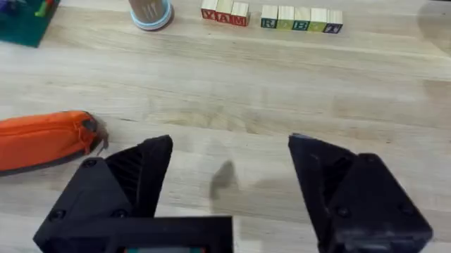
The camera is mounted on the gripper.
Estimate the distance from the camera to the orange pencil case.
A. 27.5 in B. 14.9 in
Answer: B.
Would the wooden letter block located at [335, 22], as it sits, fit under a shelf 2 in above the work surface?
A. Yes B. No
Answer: A.
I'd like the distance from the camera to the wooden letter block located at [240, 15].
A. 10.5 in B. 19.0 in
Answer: B.
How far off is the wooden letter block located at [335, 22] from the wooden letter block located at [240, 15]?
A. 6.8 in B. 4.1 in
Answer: A.
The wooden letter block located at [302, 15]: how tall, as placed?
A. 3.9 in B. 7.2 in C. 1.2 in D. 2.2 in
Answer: C.
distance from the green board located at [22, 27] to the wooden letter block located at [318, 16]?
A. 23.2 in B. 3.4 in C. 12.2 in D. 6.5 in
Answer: A.
